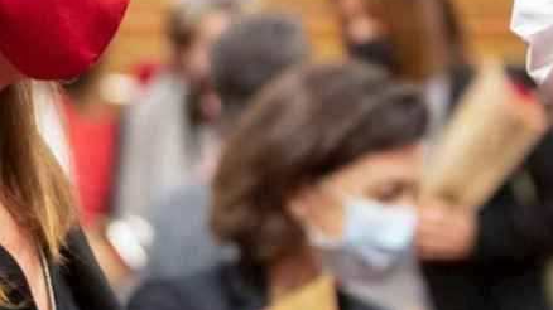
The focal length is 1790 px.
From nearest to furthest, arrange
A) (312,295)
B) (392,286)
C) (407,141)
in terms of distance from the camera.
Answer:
(312,295), (407,141), (392,286)

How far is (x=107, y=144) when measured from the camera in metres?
5.74

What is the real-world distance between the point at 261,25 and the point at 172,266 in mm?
798

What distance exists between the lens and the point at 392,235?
12.8 ft

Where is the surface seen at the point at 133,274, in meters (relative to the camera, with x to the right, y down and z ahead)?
(-0.39, 0.32, 4.82)

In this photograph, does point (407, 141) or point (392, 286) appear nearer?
point (407, 141)

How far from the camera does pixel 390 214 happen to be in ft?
12.6

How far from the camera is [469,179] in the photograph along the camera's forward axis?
4785 mm

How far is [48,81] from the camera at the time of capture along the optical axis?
85.1 inches

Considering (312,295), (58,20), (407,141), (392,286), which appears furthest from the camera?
(392,286)

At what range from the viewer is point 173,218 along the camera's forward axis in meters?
4.40

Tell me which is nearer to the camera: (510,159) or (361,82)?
(361,82)

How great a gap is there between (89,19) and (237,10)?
12.2ft

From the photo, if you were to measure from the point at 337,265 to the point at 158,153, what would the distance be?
1.60m

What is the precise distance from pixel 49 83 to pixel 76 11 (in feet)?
1.20

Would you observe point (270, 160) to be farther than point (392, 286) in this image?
No

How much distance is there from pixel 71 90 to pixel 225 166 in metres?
2.50

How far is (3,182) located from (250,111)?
1.63 meters

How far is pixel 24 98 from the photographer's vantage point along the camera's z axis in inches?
86.9

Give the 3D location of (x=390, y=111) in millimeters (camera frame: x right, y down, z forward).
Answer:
(235, -90, 3709)

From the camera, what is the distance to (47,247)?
7.01 feet

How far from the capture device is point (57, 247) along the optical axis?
2.14 meters

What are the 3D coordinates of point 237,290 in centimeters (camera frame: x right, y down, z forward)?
(-8, 27, 352)
